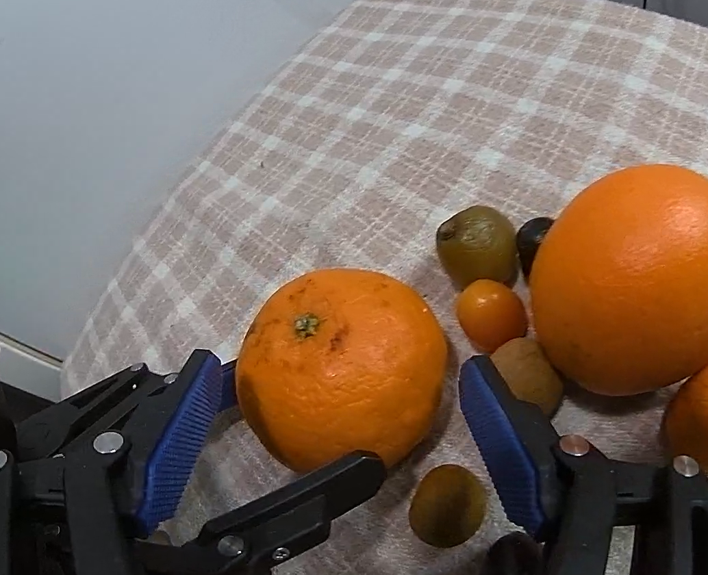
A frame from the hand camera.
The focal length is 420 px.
**What distance is there between the cloth at pixel [470, 107] and the spot at pixel [527, 370]?
A) 474 mm
B) 147 mm
C) 264 mm**
B)

**What distance is there between the spot at pixel [94, 101] and the spot at pixel [487, 283]?
A) 167 mm
B) 55 mm
C) 291 mm
D) 96 mm**
C)

**What distance is there between the spot at pixel [278, 7] and the spot at pixel [253, 387]?
A) 75 mm
B) 121 mm
C) 194 mm
D) 312 mm**
D)

**What distance is there between the spot at pixel [276, 533] and the spot at pixel [517, 92]?
A) 132 mm
B) 217 mm**
B)

**Between the spot at pixel [487, 283] and the spot at pixel [517, 92], which is further from where the shot was taken?
A) the spot at pixel [487, 283]
B) the spot at pixel [517, 92]**
B)

**Please tell me the depth of the cloth at pixel [470, 107] as seen from the camera.
A) 205 mm
B) 436 mm**
A)

**What's the distance to the spot at pixel [94, 101] from the camera position?
A) 246 mm
B) 167 mm**
A)

**distance from camera to the spot at pixel [527, 370]?
A) 226 mm
B) 122 mm**
B)

